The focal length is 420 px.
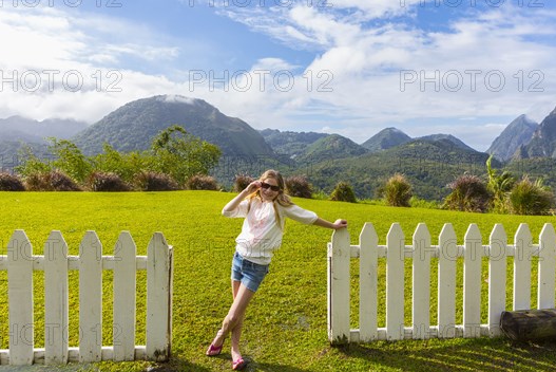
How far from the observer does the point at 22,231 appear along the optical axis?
10.7 ft

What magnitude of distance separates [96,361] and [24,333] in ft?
1.95

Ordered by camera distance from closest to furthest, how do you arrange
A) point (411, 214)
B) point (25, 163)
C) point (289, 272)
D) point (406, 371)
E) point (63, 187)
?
point (406, 371), point (289, 272), point (411, 214), point (63, 187), point (25, 163)

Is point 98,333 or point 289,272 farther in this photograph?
point 289,272

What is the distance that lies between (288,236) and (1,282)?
449 centimetres

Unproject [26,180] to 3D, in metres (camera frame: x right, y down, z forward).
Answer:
(-9.96, -0.22, 17.09)

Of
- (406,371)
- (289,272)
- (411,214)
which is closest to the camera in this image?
(406,371)

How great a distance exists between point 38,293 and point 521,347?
5.32 m

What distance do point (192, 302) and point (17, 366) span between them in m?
1.73

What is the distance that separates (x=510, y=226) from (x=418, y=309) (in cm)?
611

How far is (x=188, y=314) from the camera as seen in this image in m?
4.47

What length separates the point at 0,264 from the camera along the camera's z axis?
3.38 metres

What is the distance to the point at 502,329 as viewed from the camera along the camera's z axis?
3.78 meters

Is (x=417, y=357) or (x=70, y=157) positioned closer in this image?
(x=417, y=357)

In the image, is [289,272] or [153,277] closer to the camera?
[153,277]

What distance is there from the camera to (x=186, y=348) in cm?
376

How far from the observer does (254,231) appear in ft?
11.5

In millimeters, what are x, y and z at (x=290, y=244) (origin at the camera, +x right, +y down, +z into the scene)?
(224, 1027, 7352)

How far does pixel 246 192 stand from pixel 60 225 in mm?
6878

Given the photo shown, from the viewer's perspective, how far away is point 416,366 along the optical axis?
135 inches

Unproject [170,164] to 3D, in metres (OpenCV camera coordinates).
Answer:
(-11.16, -2.23, 44.27)

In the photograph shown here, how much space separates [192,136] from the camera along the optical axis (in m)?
53.0

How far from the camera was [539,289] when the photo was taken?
13.0 feet
